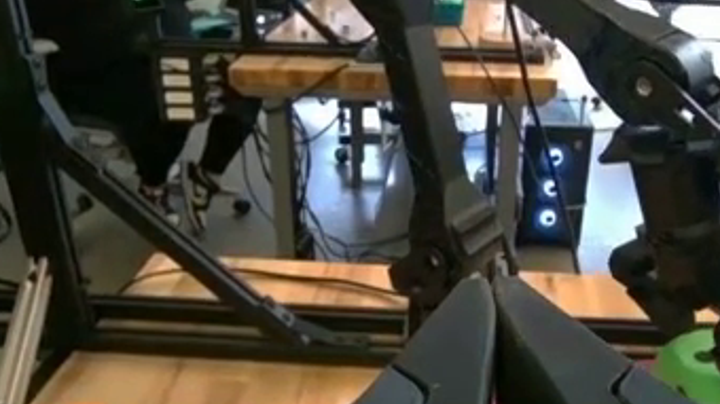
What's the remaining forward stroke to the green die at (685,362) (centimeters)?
Around 31.8 centimeters
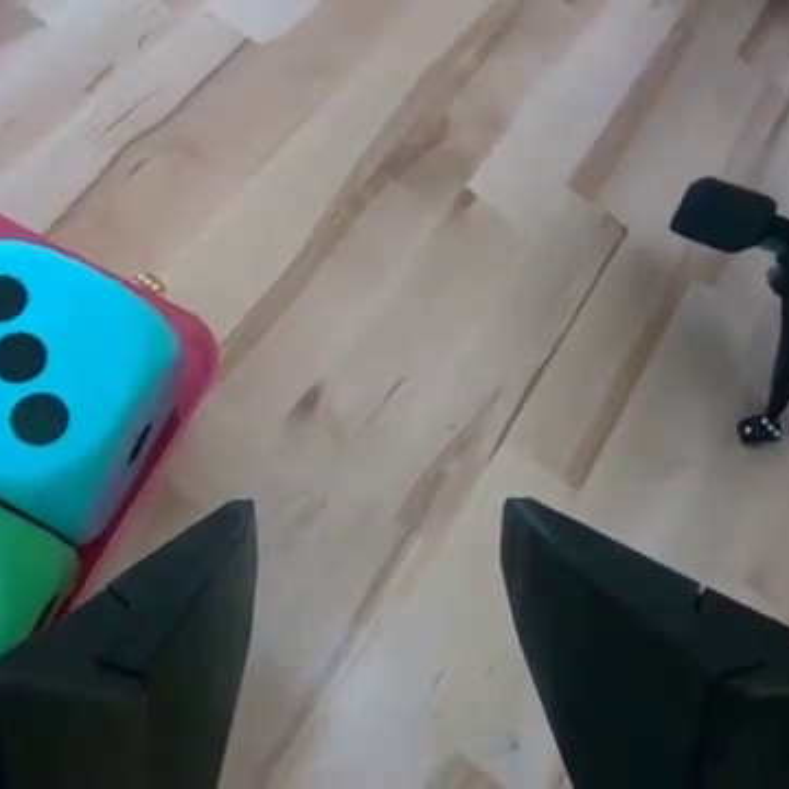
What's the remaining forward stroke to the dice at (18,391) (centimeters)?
Around 10.7 centimeters
